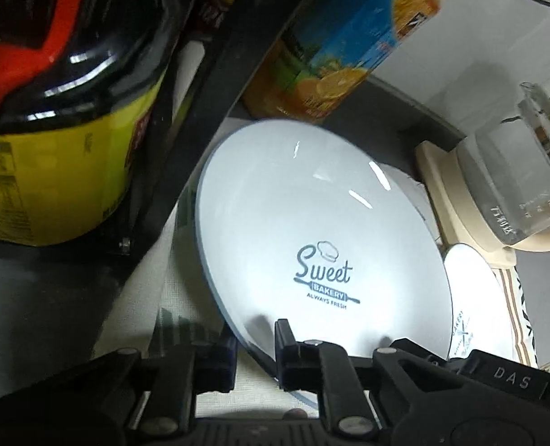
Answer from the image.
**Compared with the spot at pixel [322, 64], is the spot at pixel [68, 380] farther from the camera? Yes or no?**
no

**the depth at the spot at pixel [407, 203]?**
243 mm

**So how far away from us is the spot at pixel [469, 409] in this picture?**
57 mm

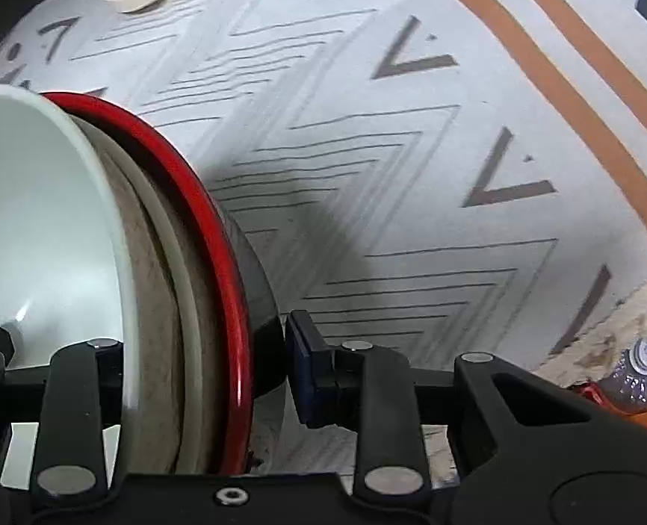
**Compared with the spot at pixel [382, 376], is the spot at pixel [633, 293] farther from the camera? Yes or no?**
yes

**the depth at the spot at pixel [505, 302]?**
240 mm

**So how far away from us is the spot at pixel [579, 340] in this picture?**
232 mm

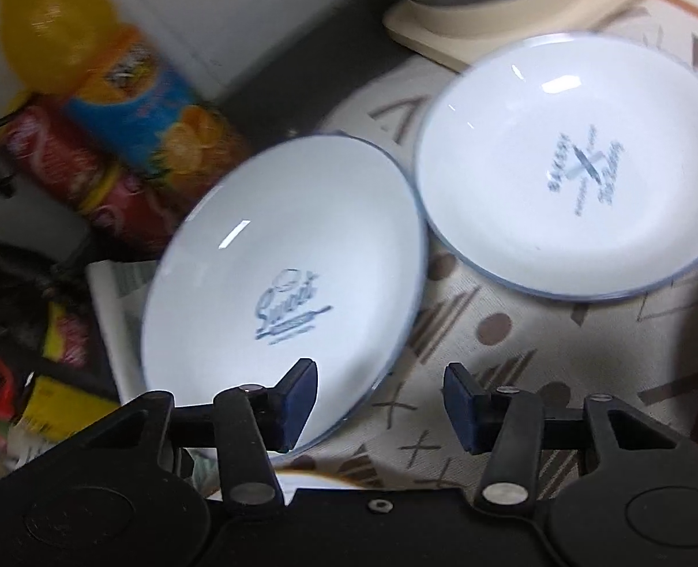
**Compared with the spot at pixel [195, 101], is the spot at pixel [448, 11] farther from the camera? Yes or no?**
no

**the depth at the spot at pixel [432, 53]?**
278 mm

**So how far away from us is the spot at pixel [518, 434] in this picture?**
74 mm

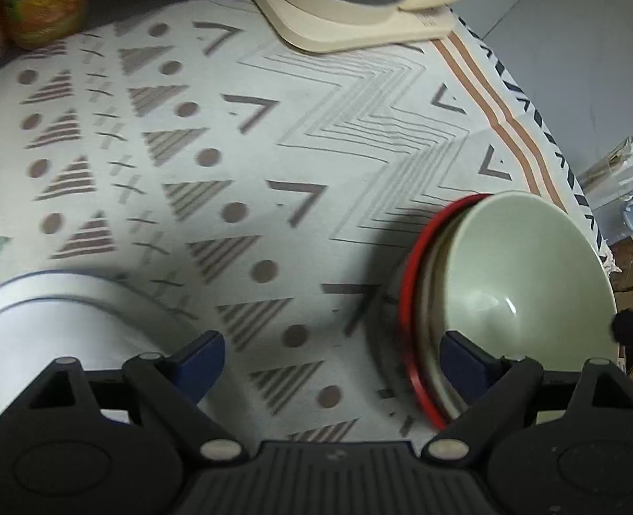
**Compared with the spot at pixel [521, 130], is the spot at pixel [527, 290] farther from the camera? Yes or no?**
no

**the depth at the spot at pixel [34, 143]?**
222 mm

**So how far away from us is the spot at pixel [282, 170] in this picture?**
275 mm

